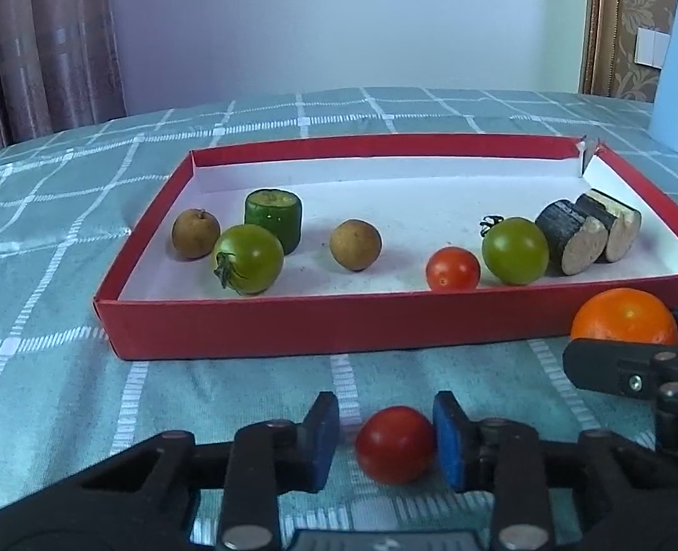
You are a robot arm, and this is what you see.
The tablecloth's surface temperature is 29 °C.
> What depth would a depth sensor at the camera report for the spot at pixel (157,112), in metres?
0.589 meters
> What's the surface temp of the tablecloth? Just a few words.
29 °C
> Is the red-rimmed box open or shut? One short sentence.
The box is open, with no lid on it.
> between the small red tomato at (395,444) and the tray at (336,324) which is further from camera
the tray
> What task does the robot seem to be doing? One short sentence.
It seems to be picking up food items and putting them in the box.
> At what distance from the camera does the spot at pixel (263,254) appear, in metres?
0.221 meters
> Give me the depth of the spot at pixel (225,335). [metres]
0.187 meters
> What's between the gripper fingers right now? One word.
Tomato
